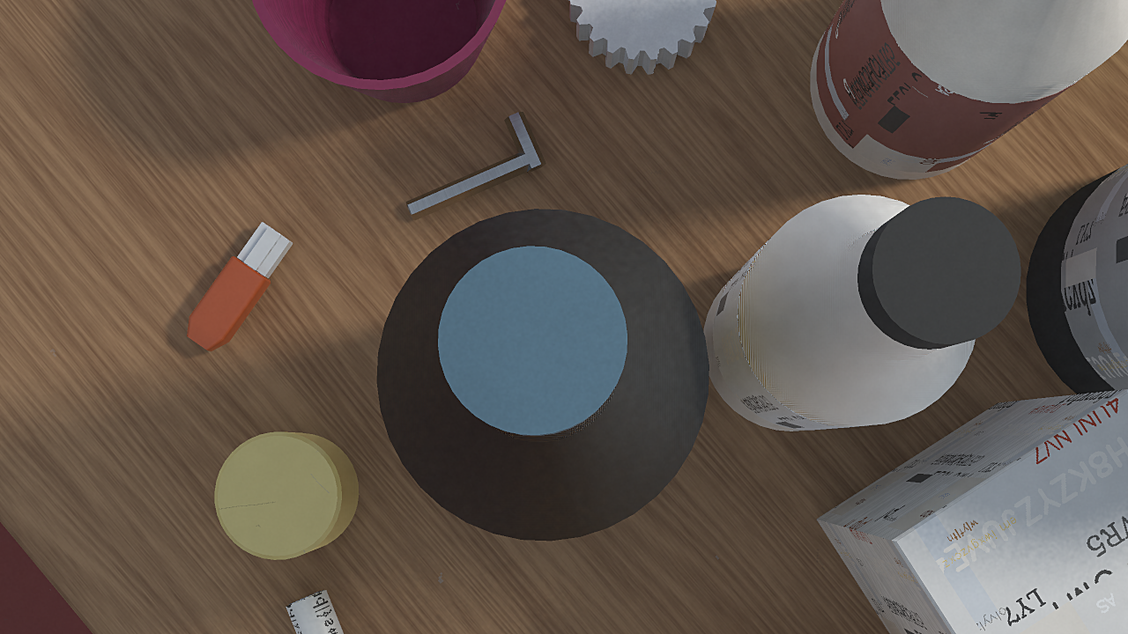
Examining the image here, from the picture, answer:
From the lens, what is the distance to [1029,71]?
41.4 centimetres

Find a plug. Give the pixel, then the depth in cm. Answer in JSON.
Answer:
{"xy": [237, 289], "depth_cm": 55.0}

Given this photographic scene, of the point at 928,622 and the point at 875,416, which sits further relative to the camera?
the point at 928,622

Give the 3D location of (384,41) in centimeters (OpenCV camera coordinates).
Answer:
(-6.2, -9.5, 56.4)

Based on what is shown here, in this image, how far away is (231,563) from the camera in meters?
0.554

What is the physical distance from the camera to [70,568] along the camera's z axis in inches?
21.80

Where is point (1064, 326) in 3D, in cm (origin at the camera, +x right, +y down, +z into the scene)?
(16.1, 0.3, 52.4)

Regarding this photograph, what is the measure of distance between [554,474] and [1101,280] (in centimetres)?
22.2

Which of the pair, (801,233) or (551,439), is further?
(801,233)

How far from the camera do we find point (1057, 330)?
53.4 centimetres

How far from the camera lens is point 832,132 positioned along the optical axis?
55.6 cm

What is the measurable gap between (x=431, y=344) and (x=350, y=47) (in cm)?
25.0

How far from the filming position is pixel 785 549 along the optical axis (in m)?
0.554

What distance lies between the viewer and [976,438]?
0.506 m

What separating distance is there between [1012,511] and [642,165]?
195mm

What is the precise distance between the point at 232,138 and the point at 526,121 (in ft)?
0.335

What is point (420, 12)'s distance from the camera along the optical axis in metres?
0.565

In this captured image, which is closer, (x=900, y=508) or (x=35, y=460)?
(x=900, y=508)

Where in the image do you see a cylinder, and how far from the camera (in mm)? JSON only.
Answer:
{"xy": [285, 494], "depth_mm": 511}
